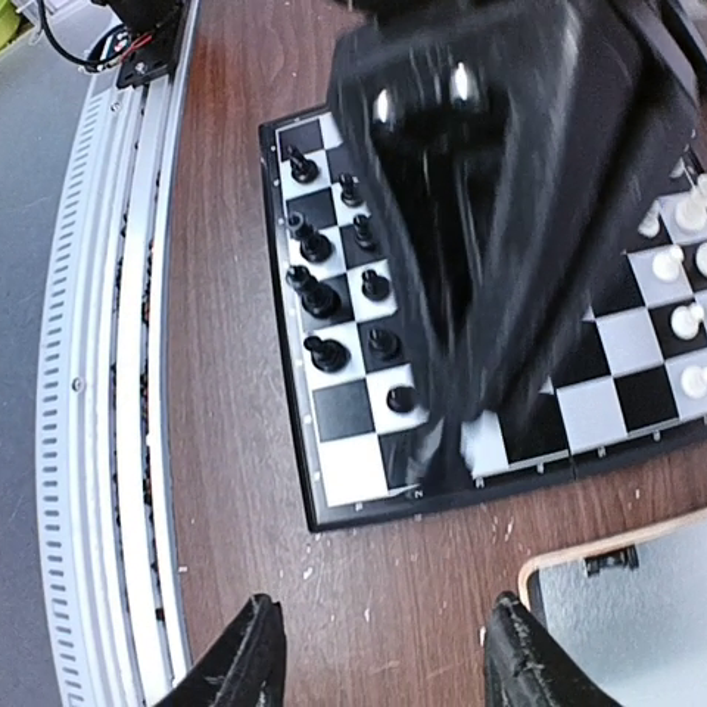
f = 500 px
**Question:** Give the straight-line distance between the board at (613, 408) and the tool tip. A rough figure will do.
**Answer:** About 19 cm.

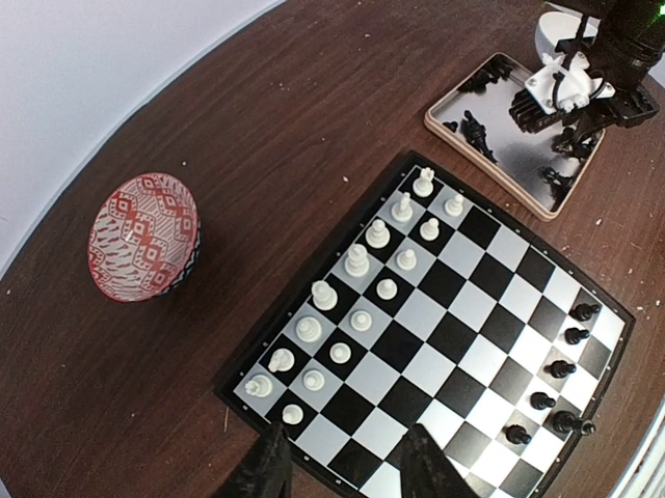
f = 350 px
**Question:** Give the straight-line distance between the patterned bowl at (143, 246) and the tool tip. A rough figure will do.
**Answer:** About 30 cm.

